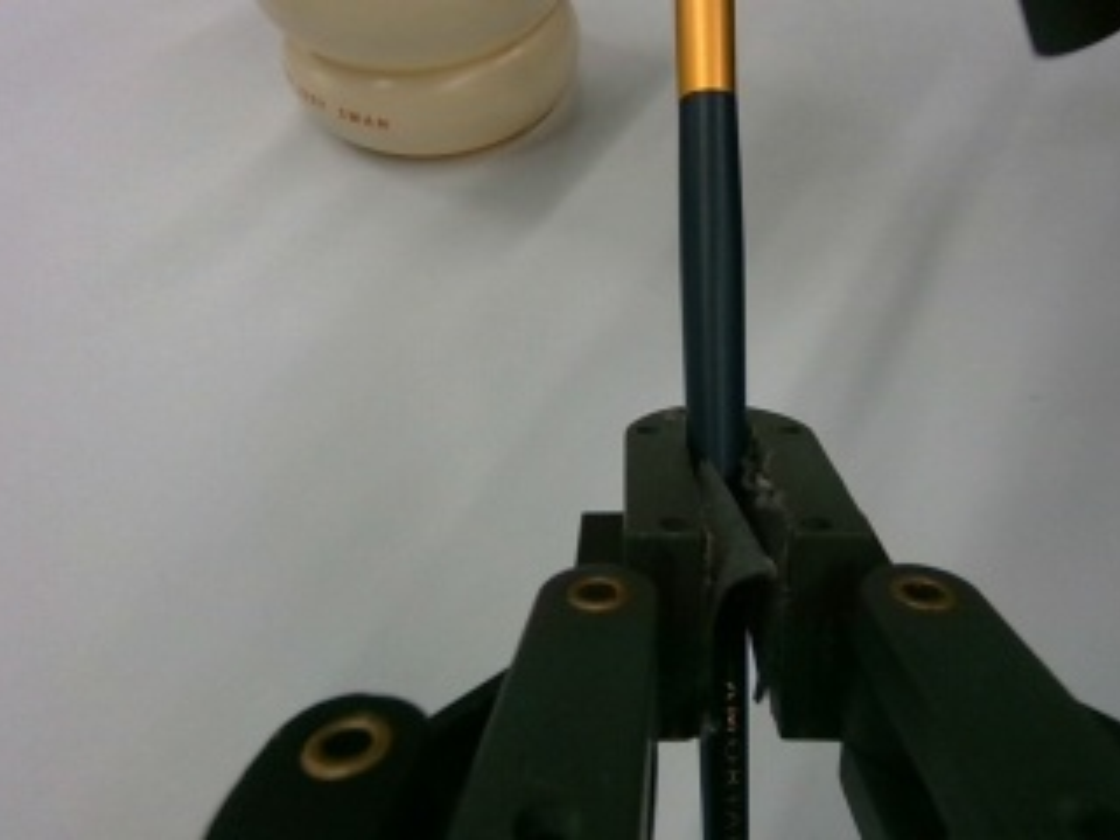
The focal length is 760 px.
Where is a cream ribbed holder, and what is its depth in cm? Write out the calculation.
Position in the image: (425, 78)
Opposite edges: (288, 78), (572, 78)
Span in the image = 572 - 288 = 284 px
Physical span ~ 9.2 cm
Depth = focal length * physical span / span in the image = 760 * 9.2 / 284 = 24.6 cm
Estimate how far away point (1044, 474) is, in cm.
19.6
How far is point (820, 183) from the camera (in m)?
0.257
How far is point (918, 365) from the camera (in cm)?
21.5
